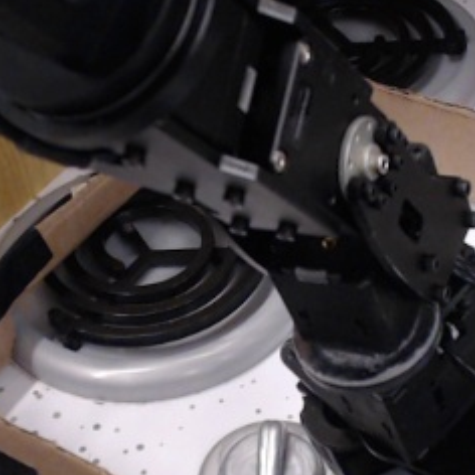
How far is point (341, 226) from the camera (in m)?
0.264
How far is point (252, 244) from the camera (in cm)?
29.9
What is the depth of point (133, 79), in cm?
19.4
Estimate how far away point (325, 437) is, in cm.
37.7
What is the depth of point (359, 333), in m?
0.300
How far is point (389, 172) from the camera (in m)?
0.265
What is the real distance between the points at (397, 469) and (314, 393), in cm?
5.1
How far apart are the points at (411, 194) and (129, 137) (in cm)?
8.4
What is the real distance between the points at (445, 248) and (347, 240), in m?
0.027
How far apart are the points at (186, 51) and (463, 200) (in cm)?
13.2
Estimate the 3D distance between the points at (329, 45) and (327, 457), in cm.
18.0
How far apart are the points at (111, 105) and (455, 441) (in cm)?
18.1
